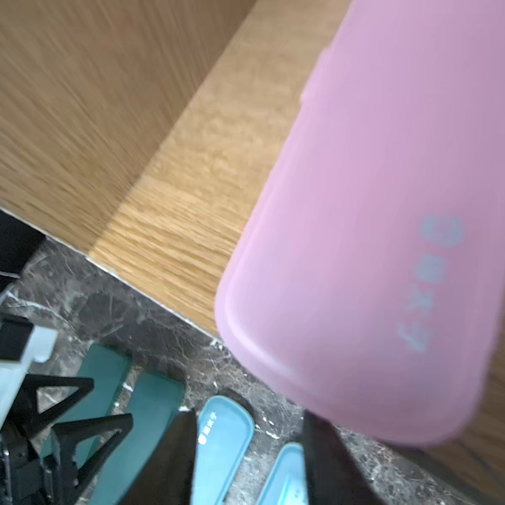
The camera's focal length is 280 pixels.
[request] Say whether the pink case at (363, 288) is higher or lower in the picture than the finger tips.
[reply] Higher
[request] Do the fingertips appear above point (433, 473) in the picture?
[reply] Yes
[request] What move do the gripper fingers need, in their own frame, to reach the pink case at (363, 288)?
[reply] Right by 3.6 centimetres, up by 4.0 centimetres and forward by 1.3 centimetres
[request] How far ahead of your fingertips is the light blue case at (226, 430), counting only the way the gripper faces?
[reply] About 17.4 centimetres
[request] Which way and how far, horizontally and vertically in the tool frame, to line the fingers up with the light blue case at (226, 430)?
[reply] Left by 2.8 centimetres and down by 26.7 centimetres
